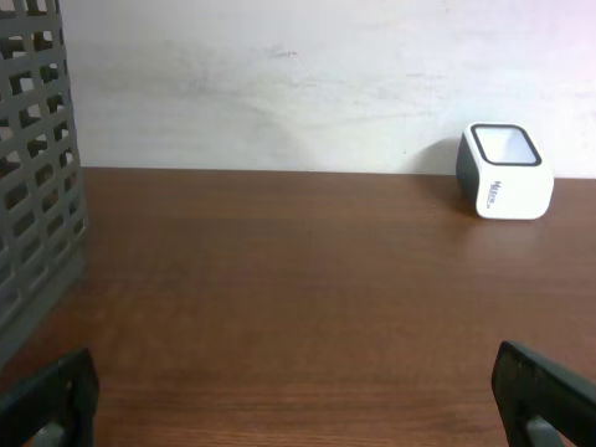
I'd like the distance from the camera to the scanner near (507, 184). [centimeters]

It's roughly 48.0 centimeters from the lens.

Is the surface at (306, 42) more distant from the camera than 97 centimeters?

no

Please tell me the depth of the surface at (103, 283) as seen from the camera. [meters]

Somewhere near 0.386 meters.

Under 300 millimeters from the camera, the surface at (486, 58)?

no

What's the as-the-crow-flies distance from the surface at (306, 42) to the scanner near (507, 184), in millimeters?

Looks like 316 millimeters.

